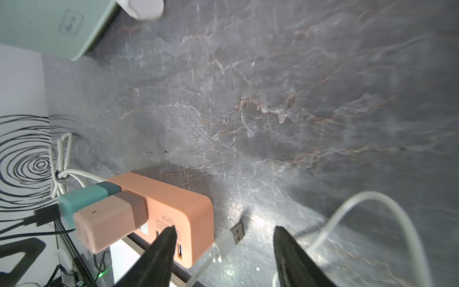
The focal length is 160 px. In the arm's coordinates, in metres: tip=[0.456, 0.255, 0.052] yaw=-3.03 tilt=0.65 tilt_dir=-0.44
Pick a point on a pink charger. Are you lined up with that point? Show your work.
Pink charger: pixel (104, 223)
Where the gripper would land if it went straight down: (253, 205)
Offset right in the picture: about -0.100 m
Offset up in the picture: about -0.015 m
Picture right, in the arm's axes = (cos(yaw), sin(yaw)) = (cos(-3.03), sin(-3.03)) = (-0.994, -0.111)
Picture up, in the arm's axes = (-sin(yaw), cos(yaw)) = (0.111, -0.994)
Move = offset right * picture right + offset up * picture up = -0.100 * (-0.994, -0.111) + (-0.015) * (0.111, -0.994) = (0.098, 0.026) m
Goal = tip + move = (0.456, 0.255) + (0.098, 0.026) = (0.554, 0.281) m
Distance to move = sqrt(0.098^2 + 0.026^2) = 0.101 m
Lined up (within 0.02 m)? 0.101 >= 0.02, so no
